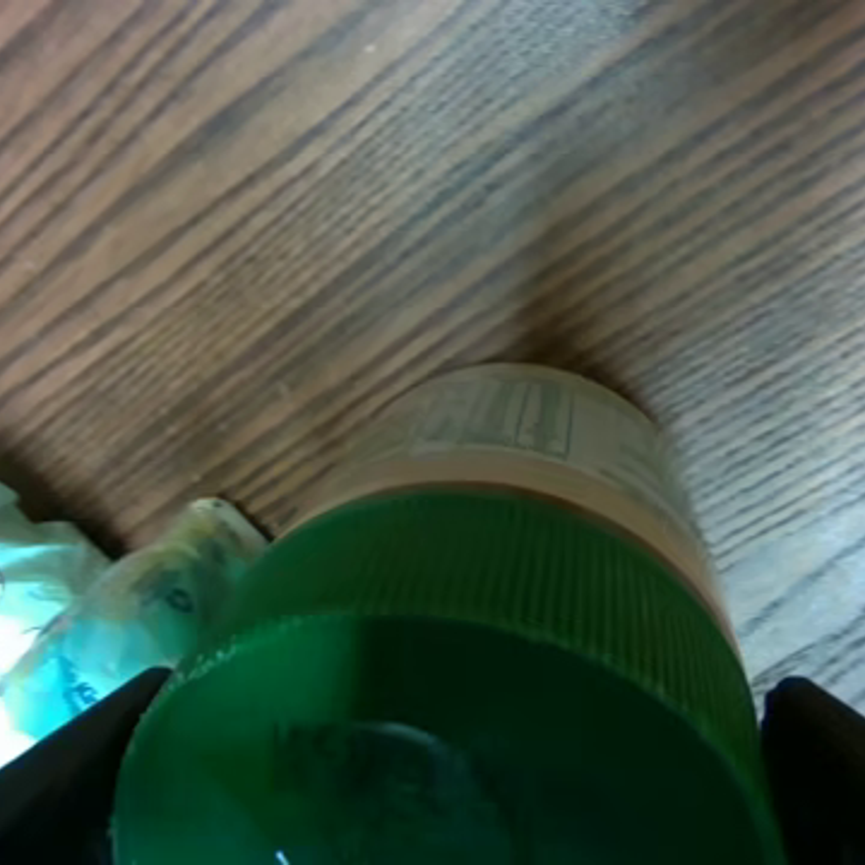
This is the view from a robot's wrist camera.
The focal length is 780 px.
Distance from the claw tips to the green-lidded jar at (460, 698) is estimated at 33mm.
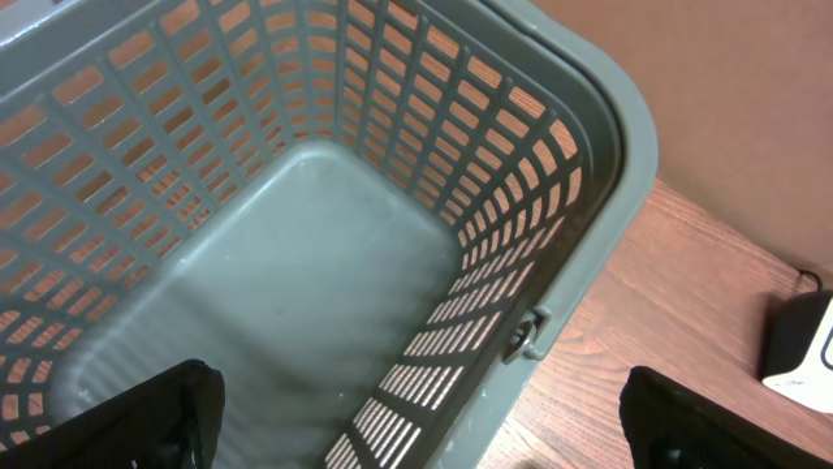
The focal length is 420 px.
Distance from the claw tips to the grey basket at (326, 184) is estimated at 393mm.
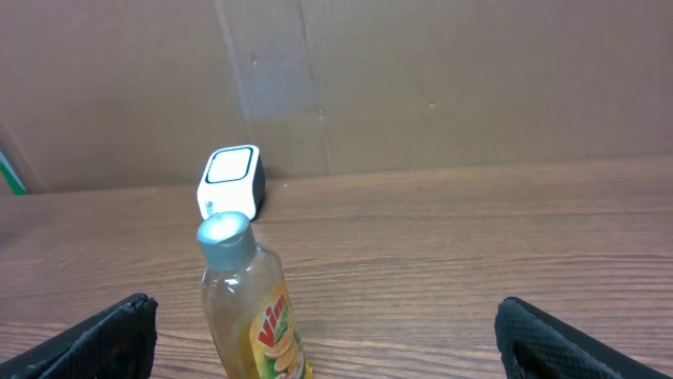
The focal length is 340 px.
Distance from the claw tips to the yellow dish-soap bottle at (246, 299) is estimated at 133mm.
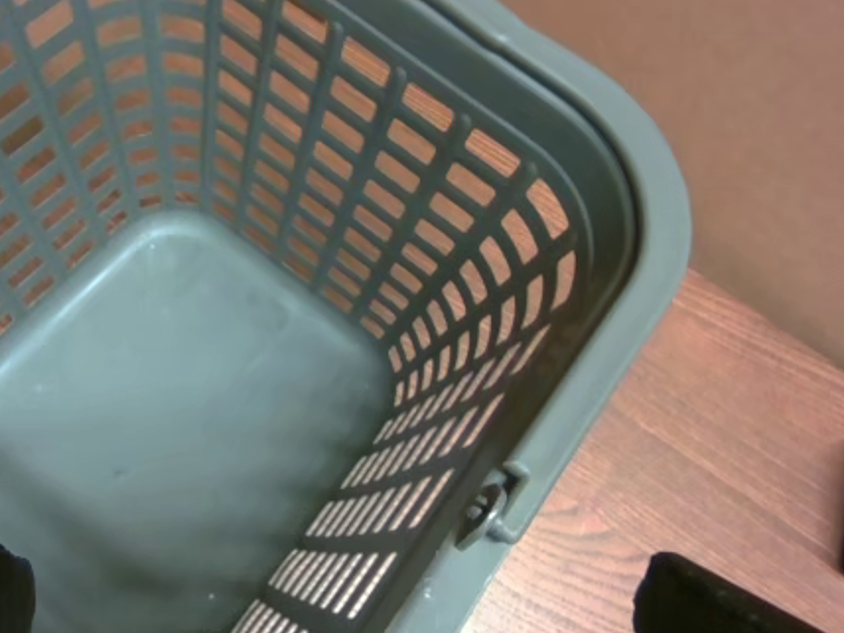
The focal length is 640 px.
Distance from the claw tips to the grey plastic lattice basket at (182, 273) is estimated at 395mm.
